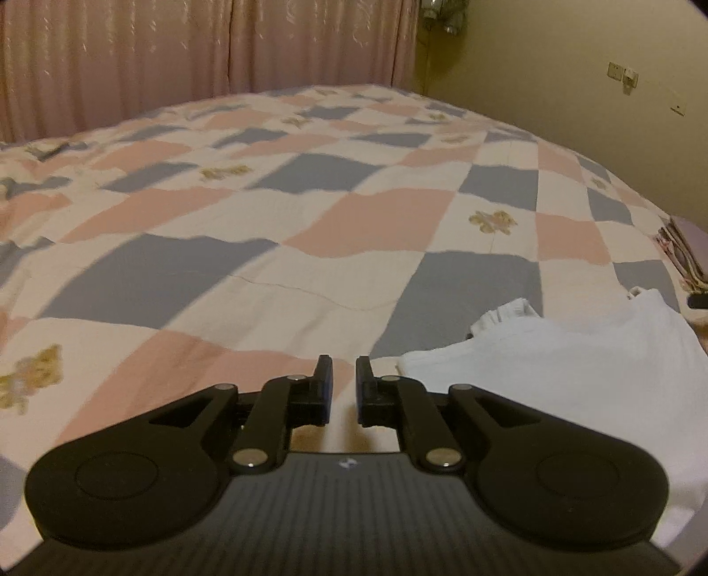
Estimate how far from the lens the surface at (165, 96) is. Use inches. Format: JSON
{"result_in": 45.7}

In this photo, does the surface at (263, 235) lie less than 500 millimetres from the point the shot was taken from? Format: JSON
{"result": true}

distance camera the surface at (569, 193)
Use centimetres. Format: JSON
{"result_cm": 46.9}

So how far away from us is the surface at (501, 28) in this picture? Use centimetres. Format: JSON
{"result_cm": 141.0}

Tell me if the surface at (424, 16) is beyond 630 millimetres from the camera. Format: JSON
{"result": true}

